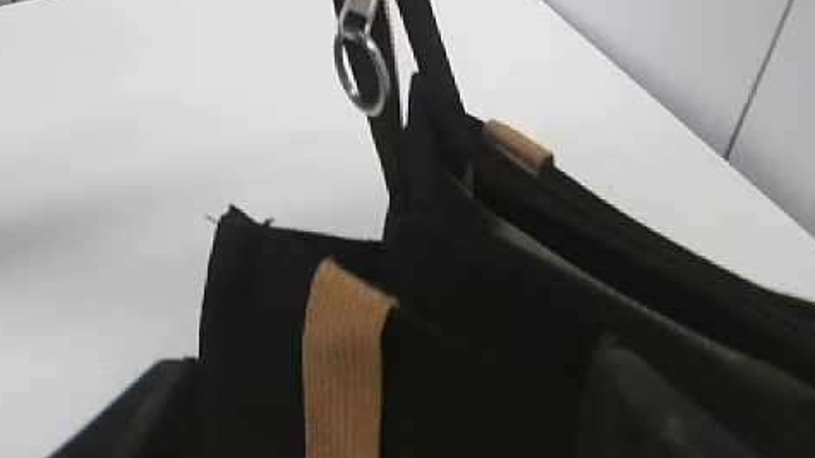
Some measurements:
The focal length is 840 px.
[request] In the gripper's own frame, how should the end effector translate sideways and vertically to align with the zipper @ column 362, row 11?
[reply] Left: 6 millimetres, then up: 37 millimetres.
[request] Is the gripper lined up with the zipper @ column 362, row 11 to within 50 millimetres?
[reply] Yes.
